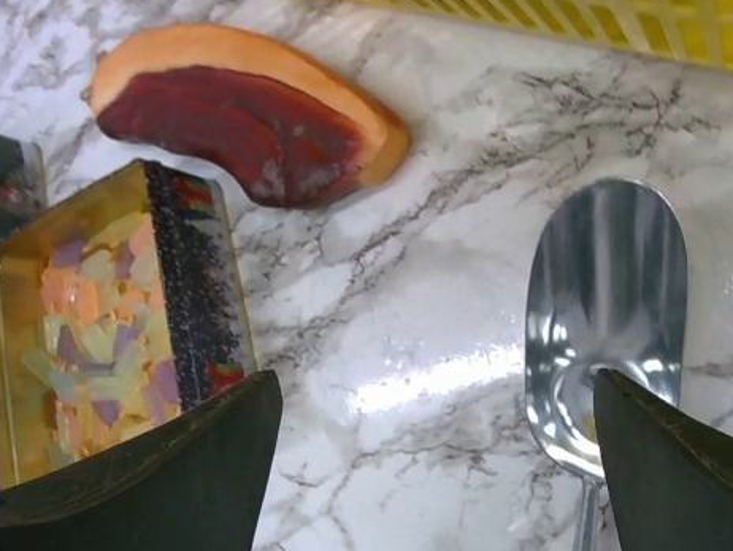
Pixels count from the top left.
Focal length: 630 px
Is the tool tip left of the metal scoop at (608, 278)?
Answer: Yes.
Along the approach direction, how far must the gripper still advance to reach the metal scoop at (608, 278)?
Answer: The metal scoop at (608, 278): 0.069 m.
